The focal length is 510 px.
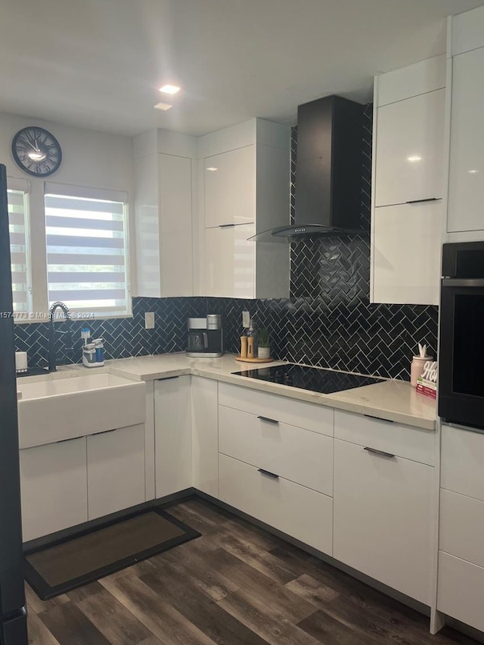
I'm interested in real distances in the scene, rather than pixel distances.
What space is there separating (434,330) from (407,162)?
2.84 feet

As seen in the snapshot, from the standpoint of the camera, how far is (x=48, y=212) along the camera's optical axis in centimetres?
326

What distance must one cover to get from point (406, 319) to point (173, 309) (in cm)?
186

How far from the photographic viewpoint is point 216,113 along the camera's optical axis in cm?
305

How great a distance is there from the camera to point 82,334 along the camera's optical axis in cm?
338

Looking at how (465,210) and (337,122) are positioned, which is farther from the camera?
(337,122)

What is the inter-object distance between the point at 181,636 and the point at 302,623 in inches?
20.0

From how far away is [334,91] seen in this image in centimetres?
268

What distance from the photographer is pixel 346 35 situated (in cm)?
206

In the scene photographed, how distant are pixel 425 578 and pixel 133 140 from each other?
3206 mm

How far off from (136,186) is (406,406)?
2438 millimetres

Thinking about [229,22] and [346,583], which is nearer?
[229,22]

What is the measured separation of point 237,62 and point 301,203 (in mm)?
840

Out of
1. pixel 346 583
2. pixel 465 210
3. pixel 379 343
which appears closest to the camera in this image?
pixel 465 210

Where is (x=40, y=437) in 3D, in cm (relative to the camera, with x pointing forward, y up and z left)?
(266, -60, 105)

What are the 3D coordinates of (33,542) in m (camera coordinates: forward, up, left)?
(2.75, -1.18, 1.12)

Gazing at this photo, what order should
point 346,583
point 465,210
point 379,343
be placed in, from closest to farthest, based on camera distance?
1. point 465,210
2. point 346,583
3. point 379,343

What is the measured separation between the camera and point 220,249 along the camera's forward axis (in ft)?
11.5

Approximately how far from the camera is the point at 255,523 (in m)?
2.99

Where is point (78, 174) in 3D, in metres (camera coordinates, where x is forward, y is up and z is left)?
(3.38, 0.99, 1.09)

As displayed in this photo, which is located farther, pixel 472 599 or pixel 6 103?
pixel 6 103

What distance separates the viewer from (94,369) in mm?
3308

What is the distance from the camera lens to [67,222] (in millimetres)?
3347
